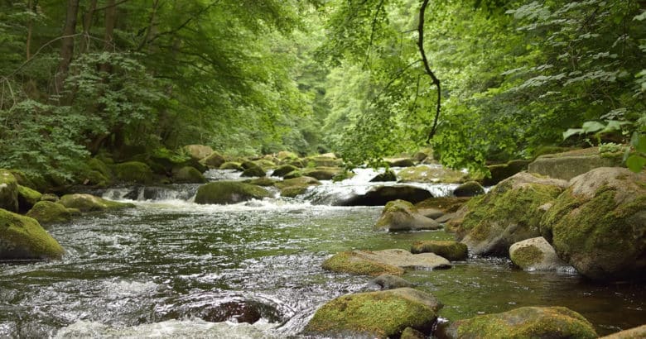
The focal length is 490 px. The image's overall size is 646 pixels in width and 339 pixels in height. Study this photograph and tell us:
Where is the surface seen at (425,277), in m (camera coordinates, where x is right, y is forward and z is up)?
(1.24, 6.02, -1.31)

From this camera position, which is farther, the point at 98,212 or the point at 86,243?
the point at 98,212

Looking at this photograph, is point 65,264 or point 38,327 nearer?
point 38,327

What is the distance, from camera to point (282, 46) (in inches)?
919

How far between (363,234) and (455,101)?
13.7 ft

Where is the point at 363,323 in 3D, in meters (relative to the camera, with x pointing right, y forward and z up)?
(0.35, 4.23, -1.32)

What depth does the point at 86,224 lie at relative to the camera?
1053 centimetres

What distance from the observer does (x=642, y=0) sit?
14.3 ft

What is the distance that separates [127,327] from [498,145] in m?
4.63

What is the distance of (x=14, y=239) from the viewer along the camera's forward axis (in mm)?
7098

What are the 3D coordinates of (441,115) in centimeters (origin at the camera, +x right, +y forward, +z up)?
(137, 576, 63)

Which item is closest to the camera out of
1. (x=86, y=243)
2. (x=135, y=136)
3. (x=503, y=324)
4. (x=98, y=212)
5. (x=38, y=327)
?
(x=503, y=324)

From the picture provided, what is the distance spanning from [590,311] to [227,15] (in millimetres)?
13538

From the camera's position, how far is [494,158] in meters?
18.8

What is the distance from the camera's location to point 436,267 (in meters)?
6.46

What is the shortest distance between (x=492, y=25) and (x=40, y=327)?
6439 millimetres

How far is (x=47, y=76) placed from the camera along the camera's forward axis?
1288cm

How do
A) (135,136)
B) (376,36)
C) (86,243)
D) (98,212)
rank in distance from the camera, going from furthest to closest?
(135,136) > (98,212) > (86,243) > (376,36)

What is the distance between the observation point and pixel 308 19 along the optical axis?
1536 cm

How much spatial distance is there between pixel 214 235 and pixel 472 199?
16.3 ft

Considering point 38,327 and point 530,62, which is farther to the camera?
point 530,62

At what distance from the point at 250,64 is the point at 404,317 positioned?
40.5ft

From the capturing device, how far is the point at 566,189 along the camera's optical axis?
613cm
